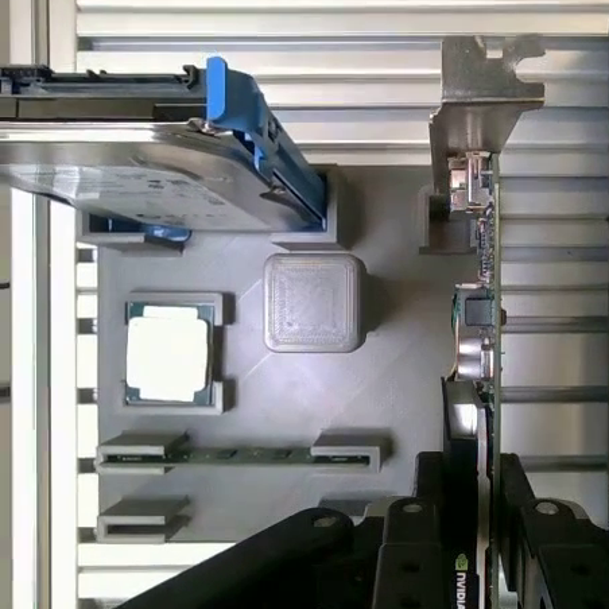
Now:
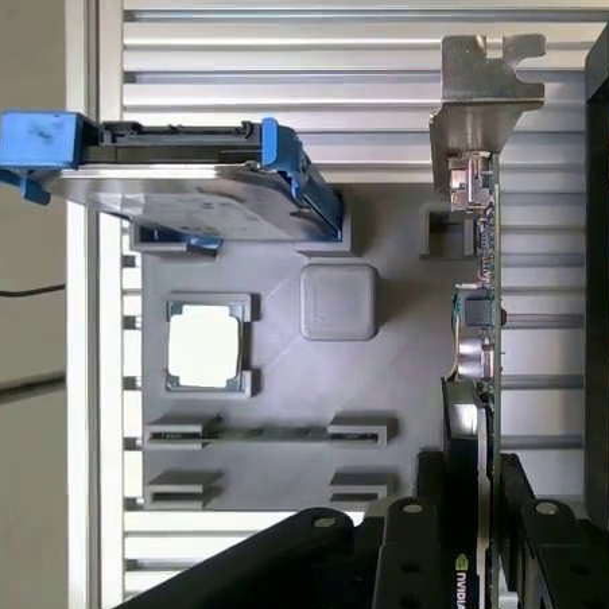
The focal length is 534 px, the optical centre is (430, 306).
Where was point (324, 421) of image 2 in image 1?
[307, 440]
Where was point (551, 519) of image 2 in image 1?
on the gripper
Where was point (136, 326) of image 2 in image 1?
[93, 330]
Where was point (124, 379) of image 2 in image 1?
[79, 391]
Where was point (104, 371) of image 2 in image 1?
[55, 381]
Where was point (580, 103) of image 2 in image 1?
[602, 73]
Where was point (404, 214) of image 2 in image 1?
[400, 201]
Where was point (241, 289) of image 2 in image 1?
[212, 287]
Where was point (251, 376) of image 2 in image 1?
[223, 388]
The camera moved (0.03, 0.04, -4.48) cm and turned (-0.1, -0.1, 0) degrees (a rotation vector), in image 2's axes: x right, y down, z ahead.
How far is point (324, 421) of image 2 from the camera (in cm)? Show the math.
Same point in image 1: (307, 440)
Lens distortion: small
Corrected for the turn = (307, 440) rotated by (0.1, 0.1, 0) degrees = (308, 439)
Disparity in y = 439 - 421 = 18 px
Pixels from centre = 439 - 306 = 133 px
Depth = (focal length · move down - pixels from centre · move ahead) / disparity = (534 · 0.04 - 133 · (-4.48)) / 18 = (21.36 - (-595.84)) / 18 = 617.2 / 18 = 34.3 cm
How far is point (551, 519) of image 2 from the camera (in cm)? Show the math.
Same point in image 1: it moves with the camera, so can't triangulate
Depth by eye ≈ 11.0 cm
